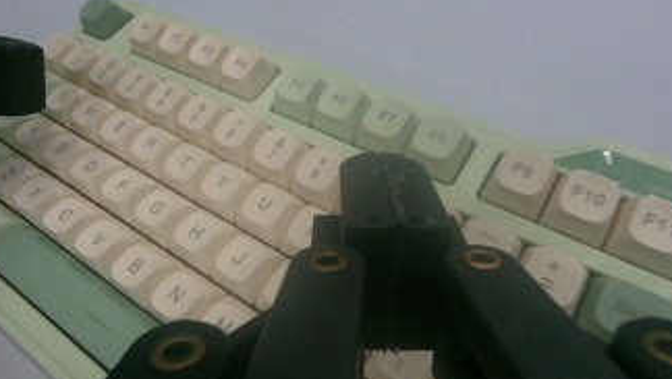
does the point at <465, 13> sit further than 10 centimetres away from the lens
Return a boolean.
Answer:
true
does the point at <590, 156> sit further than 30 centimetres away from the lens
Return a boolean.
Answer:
false
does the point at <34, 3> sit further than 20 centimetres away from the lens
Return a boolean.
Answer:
true
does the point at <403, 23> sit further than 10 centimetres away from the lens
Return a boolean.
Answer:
true
